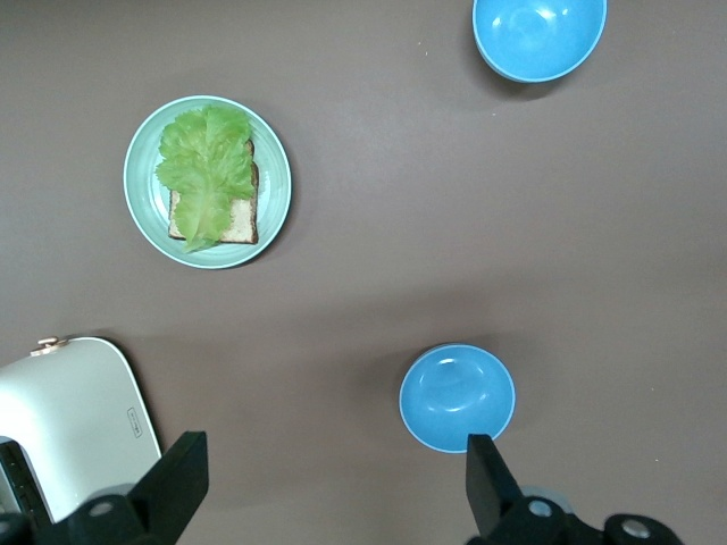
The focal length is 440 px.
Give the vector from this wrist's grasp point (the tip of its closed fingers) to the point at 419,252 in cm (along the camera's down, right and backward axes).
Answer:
(-9.3, 7.5, -37.7)

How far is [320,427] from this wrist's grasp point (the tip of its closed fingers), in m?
0.445

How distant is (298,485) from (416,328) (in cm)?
27.4

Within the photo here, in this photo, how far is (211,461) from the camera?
59.9 cm

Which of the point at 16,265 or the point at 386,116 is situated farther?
the point at 16,265

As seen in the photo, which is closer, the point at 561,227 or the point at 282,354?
the point at 561,227

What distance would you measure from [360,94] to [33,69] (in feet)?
1.287

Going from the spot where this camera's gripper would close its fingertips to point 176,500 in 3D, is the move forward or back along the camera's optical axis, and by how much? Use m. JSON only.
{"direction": "back", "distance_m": 0.038}

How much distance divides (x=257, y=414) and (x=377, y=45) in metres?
0.484

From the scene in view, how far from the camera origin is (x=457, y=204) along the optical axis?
1.738 ft

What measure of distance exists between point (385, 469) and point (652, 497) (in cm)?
35.8

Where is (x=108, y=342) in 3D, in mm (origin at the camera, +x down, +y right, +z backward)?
(83, -332, -562)

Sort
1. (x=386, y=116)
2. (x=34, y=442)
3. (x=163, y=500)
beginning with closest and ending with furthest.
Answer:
1. (x=163, y=500)
2. (x=34, y=442)
3. (x=386, y=116)

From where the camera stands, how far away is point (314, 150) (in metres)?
0.525

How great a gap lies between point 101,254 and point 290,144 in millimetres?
280

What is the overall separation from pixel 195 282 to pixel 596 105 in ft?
1.731

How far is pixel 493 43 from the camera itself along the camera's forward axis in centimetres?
49.2

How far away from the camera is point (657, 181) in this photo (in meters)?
0.516

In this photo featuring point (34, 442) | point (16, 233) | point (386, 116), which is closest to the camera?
point (34, 442)

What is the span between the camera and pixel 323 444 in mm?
588

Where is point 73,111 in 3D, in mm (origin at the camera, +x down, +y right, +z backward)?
(-201, -356, -528)

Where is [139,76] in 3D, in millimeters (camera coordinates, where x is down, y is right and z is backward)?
(-239, -271, -519)

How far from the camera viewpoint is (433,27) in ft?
1.635

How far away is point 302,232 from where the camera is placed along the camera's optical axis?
542mm

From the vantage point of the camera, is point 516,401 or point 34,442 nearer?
point 34,442

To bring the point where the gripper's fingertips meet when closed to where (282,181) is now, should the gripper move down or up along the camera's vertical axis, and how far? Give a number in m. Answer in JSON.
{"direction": "up", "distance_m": 0.177}

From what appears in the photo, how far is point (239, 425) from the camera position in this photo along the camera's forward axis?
58.8 cm
